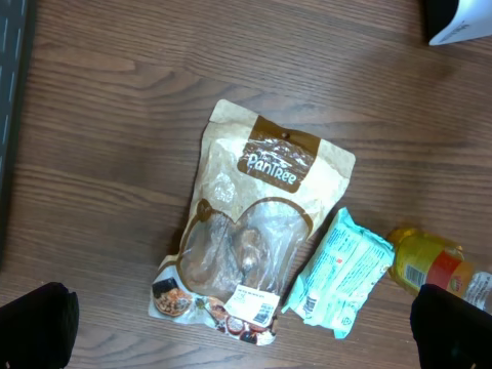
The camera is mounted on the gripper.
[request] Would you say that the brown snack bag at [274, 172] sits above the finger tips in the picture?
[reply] Yes.
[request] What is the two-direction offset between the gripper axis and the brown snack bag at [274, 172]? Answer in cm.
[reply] 4.1 centimetres right, 6.4 centimetres down.
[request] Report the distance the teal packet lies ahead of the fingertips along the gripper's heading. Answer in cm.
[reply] 19.8 centimetres.
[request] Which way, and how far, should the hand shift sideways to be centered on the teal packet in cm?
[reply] 11.8 centimetres right.
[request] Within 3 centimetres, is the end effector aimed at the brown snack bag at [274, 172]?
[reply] No.
